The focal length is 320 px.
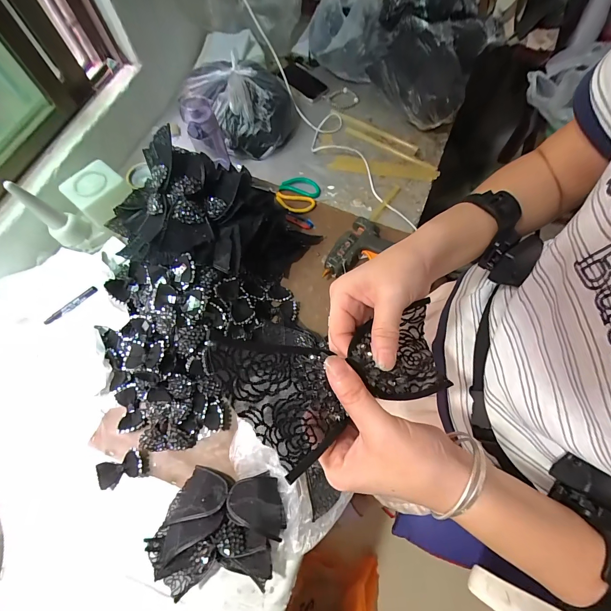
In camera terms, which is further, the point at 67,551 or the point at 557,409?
the point at 67,551

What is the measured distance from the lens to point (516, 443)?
0.984 feet

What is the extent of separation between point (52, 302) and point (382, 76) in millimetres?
1028

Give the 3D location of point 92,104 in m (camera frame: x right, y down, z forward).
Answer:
(-0.502, -0.471, 0.775)

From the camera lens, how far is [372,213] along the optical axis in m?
0.789

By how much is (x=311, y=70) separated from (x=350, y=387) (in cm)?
111.1

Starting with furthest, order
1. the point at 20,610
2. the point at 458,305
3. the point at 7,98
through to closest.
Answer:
the point at 7,98 → the point at 20,610 → the point at 458,305

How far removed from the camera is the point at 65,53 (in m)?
0.753

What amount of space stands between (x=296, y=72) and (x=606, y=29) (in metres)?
0.953

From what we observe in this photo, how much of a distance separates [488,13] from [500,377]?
1.132 metres

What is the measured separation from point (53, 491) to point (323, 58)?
3.997ft

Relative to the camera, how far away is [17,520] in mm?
569

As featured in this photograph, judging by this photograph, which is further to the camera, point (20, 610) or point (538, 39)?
point (538, 39)

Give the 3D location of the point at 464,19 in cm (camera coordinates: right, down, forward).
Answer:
(41.6, -74.6, 85.6)

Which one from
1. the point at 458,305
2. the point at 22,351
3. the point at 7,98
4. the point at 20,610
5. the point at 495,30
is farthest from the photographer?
the point at 495,30

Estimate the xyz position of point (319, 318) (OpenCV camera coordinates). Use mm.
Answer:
(32, 29, 695)

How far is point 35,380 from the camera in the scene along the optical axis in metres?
0.668

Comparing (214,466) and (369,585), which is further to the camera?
(369,585)

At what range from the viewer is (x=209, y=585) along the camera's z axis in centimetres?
51.9

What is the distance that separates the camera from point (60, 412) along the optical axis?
25.21 inches

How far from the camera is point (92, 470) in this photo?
595mm

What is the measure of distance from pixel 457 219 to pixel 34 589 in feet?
2.844

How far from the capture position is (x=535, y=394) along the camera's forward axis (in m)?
0.265
